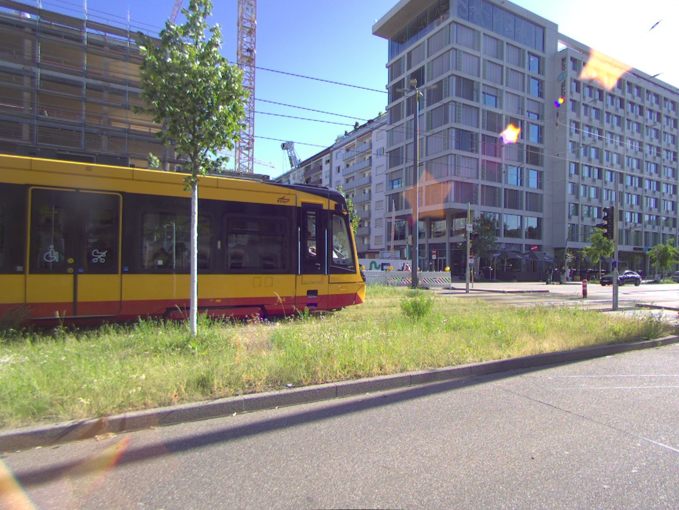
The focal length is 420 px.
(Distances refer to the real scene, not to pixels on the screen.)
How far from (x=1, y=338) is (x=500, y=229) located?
53507 millimetres

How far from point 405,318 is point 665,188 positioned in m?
83.6

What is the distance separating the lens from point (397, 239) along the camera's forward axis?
6567 centimetres

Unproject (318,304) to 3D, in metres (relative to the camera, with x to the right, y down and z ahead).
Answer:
(-0.53, 1.24, 10.93)

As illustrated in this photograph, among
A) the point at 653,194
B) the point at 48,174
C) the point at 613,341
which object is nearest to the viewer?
the point at 613,341

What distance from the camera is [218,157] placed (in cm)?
714

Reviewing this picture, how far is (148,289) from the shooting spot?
350 inches

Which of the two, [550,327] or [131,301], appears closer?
[550,327]

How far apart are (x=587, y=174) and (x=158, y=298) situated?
66.4 m

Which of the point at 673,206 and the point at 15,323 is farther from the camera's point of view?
the point at 673,206

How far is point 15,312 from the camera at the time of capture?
25.5ft

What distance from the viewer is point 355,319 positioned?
9067 millimetres

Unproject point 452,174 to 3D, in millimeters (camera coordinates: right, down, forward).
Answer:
(13660, -9365, 49812)

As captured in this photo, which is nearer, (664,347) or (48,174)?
(664,347)

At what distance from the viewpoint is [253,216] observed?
9867 mm

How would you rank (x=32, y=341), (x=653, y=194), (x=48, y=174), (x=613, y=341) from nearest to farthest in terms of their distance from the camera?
(x=613, y=341)
(x=32, y=341)
(x=48, y=174)
(x=653, y=194)

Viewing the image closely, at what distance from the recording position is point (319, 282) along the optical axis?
10.7m

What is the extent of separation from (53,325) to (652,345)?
1196cm

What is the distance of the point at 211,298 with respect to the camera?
9399 millimetres

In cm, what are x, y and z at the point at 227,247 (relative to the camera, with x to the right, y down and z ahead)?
(-266, -16, 1008)

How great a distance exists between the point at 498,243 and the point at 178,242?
166 feet

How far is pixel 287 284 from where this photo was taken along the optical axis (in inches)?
403

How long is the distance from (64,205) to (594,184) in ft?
225
